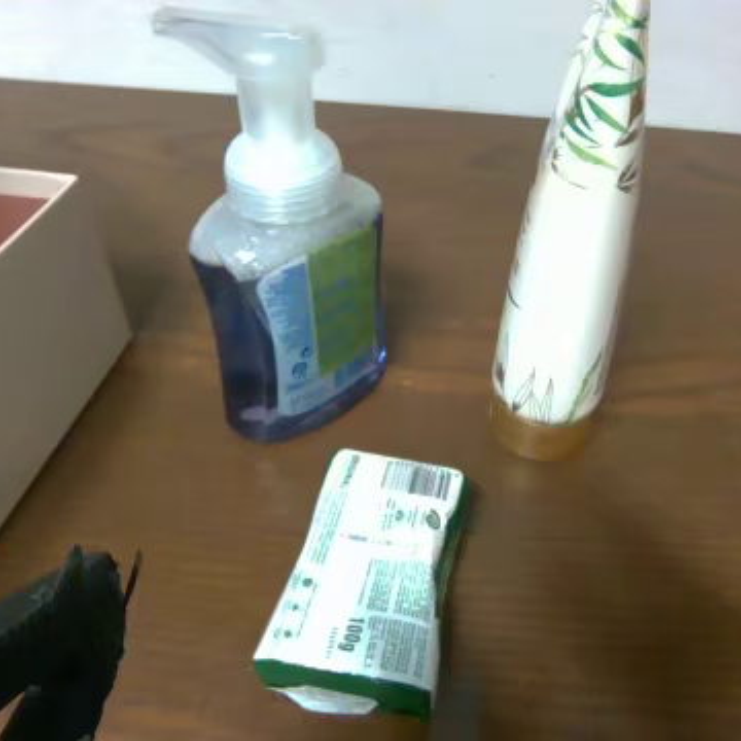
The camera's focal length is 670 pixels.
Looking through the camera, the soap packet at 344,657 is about 8 inches away.
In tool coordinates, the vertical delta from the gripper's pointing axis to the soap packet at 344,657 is 4 inches down.
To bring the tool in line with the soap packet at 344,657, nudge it left.
